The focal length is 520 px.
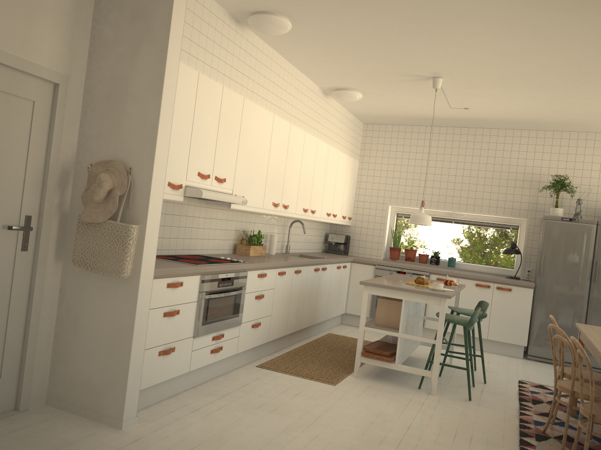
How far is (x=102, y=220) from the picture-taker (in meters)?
3.05

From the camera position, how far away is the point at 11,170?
2.91 meters

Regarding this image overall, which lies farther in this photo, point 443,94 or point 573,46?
point 443,94

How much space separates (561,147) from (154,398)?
5816 mm

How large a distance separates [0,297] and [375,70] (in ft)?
12.4

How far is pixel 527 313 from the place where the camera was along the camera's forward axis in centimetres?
625

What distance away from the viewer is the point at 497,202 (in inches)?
274

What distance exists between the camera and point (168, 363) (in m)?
3.47

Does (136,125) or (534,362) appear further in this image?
(534,362)

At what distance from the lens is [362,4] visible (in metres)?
3.67

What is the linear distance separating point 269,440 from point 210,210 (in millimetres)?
2259

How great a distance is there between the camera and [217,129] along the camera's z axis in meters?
4.11

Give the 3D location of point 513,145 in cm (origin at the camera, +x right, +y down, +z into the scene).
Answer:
(283, -102, 693)

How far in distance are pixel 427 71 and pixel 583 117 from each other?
2.24 m

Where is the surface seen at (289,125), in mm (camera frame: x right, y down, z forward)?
(-117, -985, 5326)

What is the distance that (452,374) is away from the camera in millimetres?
5195

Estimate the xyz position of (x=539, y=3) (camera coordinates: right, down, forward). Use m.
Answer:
(1.53, -1.40, 3.33)

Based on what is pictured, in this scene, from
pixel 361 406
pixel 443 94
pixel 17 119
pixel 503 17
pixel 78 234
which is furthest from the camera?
pixel 443 94

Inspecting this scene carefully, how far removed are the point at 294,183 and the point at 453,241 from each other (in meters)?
2.88

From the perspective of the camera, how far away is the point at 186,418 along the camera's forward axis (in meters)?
3.30

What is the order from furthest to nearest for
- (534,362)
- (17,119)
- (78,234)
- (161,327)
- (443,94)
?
1. (534,362)
2. (443,94)
3. (161,327)
4. (78,234)
5. (17,119)

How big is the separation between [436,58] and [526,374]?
11.2 feet

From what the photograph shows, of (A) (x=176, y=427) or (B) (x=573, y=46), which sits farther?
(B) (x=573, y=46)
